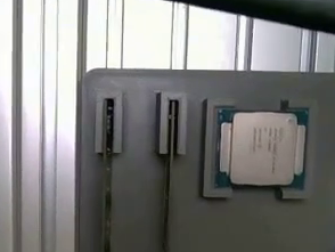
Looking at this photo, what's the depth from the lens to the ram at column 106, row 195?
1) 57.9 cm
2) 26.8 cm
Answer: 2) 26.8 cm
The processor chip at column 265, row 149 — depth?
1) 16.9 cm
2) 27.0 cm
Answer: 2) 27.0 cm
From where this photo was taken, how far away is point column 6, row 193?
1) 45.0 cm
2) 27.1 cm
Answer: 2) 27.1 cm
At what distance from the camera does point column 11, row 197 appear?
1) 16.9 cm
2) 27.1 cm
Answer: 2) 27.1 cm
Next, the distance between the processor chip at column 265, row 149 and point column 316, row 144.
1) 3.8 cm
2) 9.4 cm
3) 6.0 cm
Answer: 1) 3.8 cm
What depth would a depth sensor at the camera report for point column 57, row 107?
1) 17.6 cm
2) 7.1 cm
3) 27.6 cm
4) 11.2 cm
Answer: 3) 27.6 cm
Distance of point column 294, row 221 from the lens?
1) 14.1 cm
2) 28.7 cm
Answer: 2) 28.7 cm
